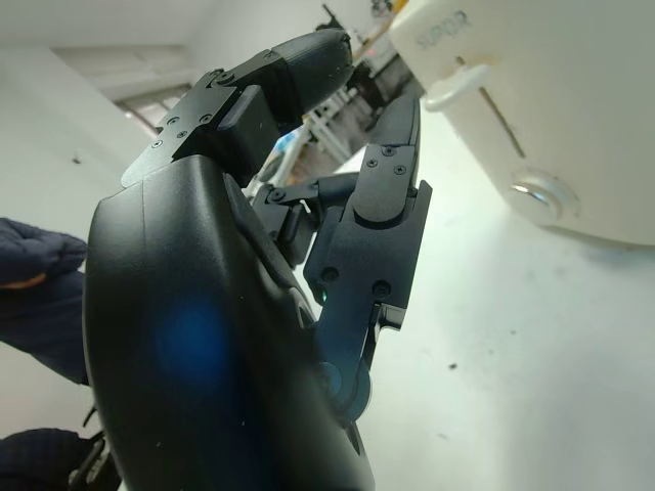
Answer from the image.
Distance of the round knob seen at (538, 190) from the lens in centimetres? approximately 15.7 centimeters
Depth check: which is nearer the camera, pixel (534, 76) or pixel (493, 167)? pixel (534, 76)
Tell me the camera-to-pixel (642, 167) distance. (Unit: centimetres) approximately 11.9 centimeters
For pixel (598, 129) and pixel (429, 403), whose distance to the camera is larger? pixel (429, 403)
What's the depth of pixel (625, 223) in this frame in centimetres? approximately 14.2 centimeters
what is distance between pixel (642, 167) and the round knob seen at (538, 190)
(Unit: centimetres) approximately 4.1 centimeters
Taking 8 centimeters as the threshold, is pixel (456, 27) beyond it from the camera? yes
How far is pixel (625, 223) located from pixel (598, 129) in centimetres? approximately 5.5 centimeters
